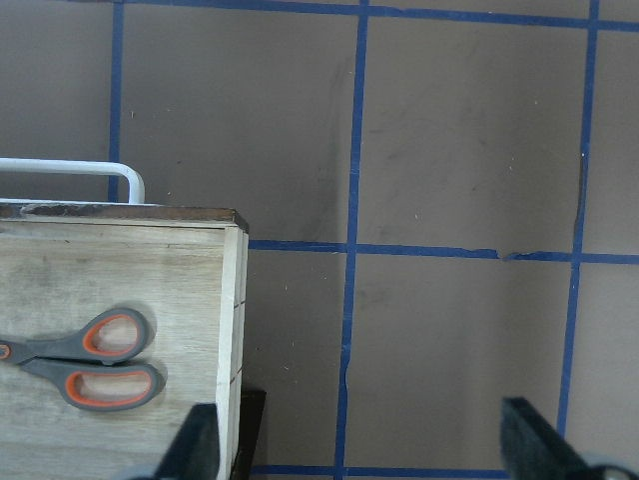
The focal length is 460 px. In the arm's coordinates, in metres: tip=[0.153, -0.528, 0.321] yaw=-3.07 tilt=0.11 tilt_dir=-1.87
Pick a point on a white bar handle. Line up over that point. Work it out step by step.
White bar handle: pixel (21, 165)
Spot straight below the gripper: (324, 296)
Offset right in the image ≈ -0.220 m
Offset up in the image ≈ 0.117 m
Image right, in the arm's axes = (cos(yaw), sin(yaw)) = (cos(-3.07), sin(-3.07)) = (-0.997, -0.072)
Image up, in the arm's axes = (-sin(yaw), cos(yaw)) = (0.072, -0.997)
Move = offset right · image right + offset up · image up = -0.220 · (-0.997, -0.072) + 0.117 · (0.072, -0.997) = (0.228, -0.101) m
Goal = tip + move = (0.153, -0.528) + (0.228, -0.101) = (0.381, -0.629) m
Distance to move = √(0.228² + (-0.101)²) = 0.249 m
Already lined up (within 0.02 m)? 0.249 ≥ 0.02, so no
